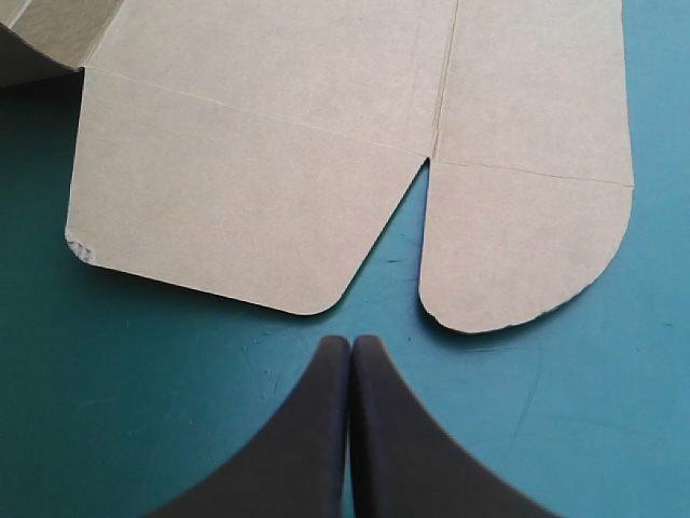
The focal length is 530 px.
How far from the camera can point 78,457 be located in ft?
0.692

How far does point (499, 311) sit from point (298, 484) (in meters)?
0.185

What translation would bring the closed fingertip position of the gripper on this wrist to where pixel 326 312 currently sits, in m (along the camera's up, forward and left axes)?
(-0.003, 0.115, 0.009)

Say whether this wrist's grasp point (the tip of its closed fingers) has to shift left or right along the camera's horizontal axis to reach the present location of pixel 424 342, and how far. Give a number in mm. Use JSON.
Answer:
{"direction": "right", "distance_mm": 33}

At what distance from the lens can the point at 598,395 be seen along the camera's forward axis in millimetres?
216

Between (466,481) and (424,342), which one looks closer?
(466,481)

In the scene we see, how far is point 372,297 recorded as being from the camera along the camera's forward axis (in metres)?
0.240

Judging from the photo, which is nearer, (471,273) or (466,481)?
(466,481)

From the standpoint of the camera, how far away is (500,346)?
22.7cm

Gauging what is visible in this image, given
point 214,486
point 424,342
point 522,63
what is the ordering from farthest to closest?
point 522,63
point 424,342
point 214,486

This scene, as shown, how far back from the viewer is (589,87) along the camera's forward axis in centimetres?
29.6

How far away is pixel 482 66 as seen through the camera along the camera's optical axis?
0.308 metres

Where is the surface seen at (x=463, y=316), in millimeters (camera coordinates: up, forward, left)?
(-36, 234, -52)

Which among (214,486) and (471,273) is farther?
(471,273)

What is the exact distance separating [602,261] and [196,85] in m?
0.230

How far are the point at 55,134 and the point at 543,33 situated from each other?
283 millimetres

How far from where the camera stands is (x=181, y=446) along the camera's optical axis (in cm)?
21.2

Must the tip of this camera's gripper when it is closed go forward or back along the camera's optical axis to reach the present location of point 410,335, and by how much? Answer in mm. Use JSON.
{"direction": "forward", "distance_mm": 108}

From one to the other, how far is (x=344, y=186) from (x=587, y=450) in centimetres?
15.5

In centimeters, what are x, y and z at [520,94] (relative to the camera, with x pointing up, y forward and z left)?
(7.7, 29.6, -9.7)

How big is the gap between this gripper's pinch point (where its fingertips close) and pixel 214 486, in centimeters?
6.0

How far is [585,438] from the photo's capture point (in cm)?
20.8

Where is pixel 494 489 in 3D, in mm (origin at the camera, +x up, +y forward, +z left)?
(-31, 65, -18)

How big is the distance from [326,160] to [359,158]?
17 mm

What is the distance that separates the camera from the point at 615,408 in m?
0.213

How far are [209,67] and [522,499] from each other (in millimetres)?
292

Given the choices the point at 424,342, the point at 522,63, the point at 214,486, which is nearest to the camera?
the point at 214,486
